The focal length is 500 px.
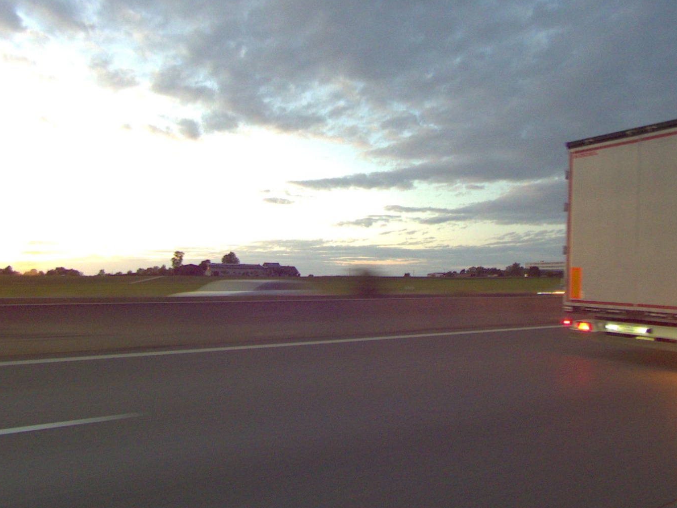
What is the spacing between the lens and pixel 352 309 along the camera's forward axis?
1213 cm

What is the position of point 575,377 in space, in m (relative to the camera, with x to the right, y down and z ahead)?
(3.54, 1.79, 7.80)

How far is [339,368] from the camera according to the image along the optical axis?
7678 mm

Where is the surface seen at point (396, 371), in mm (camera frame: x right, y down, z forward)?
(865, 1705, 7580)

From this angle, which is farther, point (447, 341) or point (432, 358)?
point (447, 341)

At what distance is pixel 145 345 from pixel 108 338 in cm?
67

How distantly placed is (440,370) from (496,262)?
8.31 feet

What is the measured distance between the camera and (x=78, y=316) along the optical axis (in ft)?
27.7

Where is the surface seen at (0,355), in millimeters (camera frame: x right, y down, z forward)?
(-5529, 1588, 7559)

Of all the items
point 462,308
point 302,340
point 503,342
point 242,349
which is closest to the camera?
point 242,349

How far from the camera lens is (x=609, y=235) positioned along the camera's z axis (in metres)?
8.06

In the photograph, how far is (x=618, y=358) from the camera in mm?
9548

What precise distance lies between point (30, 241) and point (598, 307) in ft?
87.5

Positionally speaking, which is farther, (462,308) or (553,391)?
(462,308)

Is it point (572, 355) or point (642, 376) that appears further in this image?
point (572, 355)

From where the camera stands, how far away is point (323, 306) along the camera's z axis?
11599mm

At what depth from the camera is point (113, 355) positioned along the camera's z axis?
801 cm

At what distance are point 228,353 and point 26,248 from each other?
22.7m

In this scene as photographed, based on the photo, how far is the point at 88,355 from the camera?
8.07 m

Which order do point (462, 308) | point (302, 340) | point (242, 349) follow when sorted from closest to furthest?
1. point (242, 349)
2. point (302, 340)
3. point (462, 308)

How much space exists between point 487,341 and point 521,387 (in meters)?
4.62

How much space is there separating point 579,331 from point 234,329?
6.34 meters

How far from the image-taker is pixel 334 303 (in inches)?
465
